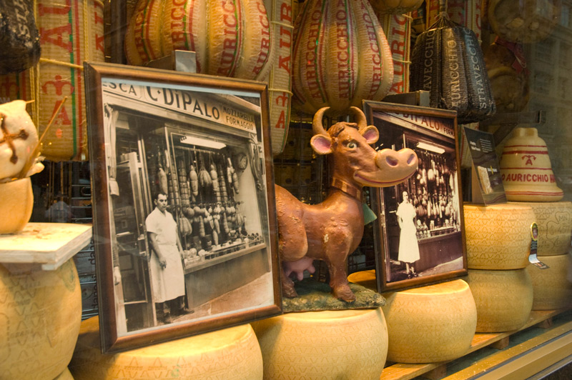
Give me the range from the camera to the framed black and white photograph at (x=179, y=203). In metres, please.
It's 1.757 m away.
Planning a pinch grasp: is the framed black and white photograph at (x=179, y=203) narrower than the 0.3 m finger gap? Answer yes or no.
no
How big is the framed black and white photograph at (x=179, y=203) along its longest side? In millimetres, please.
Maybe 579 mm.
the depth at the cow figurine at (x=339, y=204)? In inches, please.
It's 78.9 in away.
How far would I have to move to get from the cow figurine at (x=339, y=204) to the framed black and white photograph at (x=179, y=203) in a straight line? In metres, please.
About 0.445 m.
